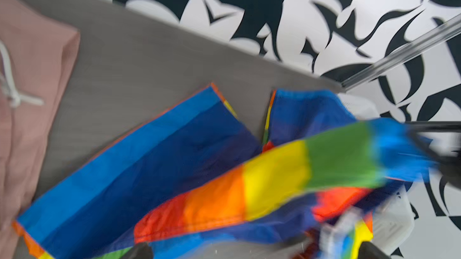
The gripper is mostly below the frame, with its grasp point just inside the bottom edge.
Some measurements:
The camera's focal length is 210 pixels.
[INFO] claw alignment to the white drawstring near 19,97: left by 270 millimeters; up by 12 millimeters
[INFO] TCP approach offset of the white drawstring near 19,97: 184 millimeters
